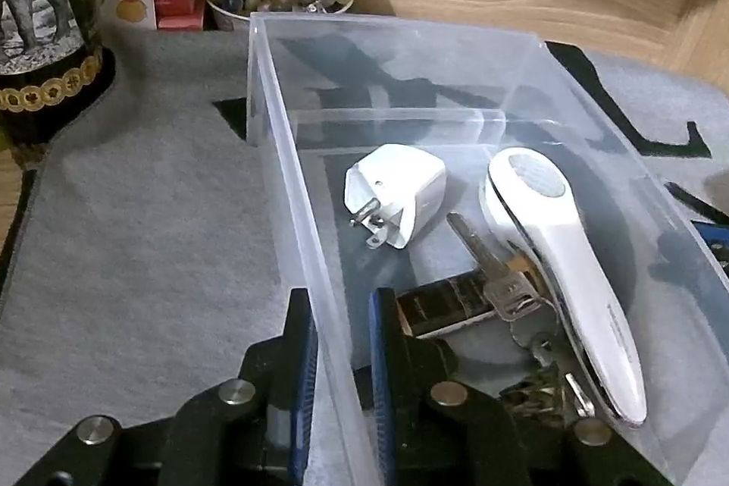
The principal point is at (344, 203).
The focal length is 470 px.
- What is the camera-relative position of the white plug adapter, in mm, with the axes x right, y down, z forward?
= 21, 4, 194
